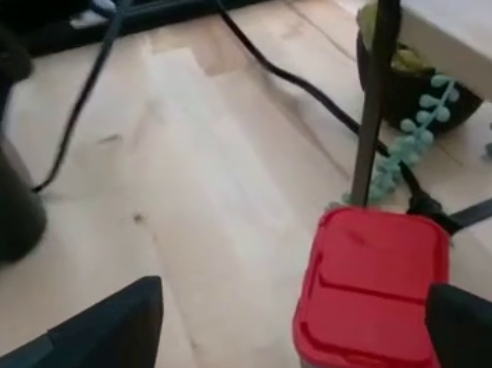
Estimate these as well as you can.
[request] The red tin at pixel column 367, row 322 is on the left or the right of the end effector?
[reply] right
[request] How far does the hand have to reach forward to get level with the red tin at pixel column 367, row 322? Roughly is fine. Don't use digits.
[reply] twenty-five millimetres
